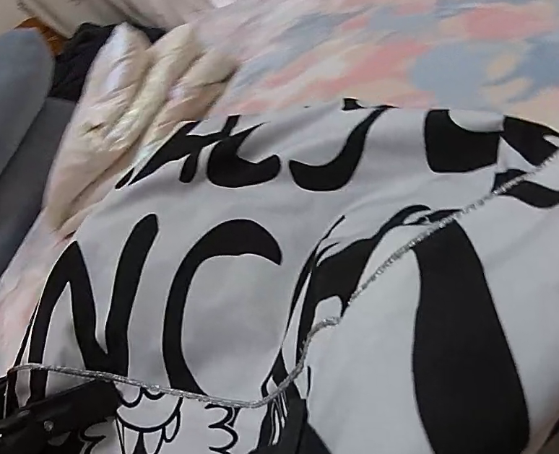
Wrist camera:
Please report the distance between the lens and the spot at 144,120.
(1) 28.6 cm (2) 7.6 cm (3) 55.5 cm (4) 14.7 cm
(3)
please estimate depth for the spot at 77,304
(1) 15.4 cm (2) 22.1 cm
(2)
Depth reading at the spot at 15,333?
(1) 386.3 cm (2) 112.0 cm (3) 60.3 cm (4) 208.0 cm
(3)
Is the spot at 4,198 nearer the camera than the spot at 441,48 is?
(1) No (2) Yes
(1)
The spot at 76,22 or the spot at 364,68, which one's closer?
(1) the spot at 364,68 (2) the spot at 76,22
(1)
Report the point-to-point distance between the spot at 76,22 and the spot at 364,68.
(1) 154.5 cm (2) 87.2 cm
(1)
